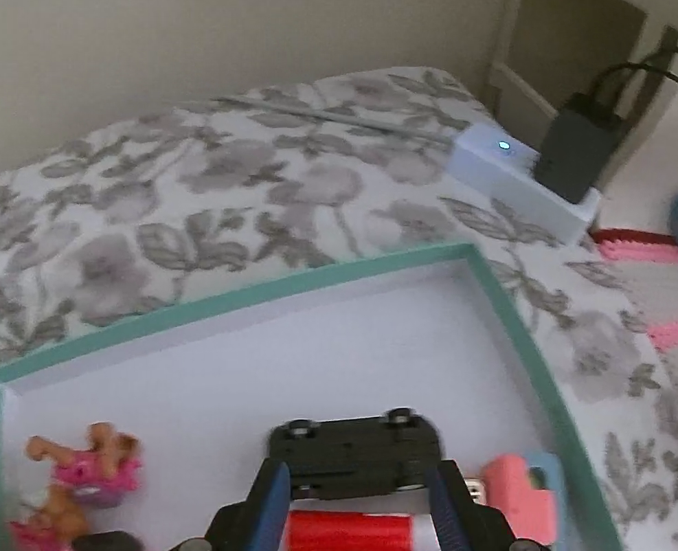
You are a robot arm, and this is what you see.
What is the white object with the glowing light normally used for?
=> Powering plugged-in devices
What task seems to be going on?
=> Picking up an object from a tray
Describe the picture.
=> A robot gripper is over a teal-rimmed white tray holding several small objects, on a floral-patterned cloth with a white power strip behind it.
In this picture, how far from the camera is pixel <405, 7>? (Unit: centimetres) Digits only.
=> 41.8
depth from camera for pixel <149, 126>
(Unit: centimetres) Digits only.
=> 36.4
